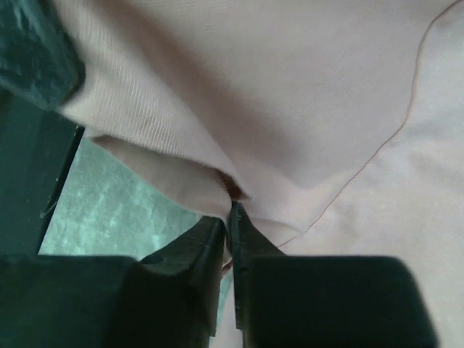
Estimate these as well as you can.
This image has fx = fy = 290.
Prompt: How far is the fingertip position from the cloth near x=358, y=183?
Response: ~0.094m.

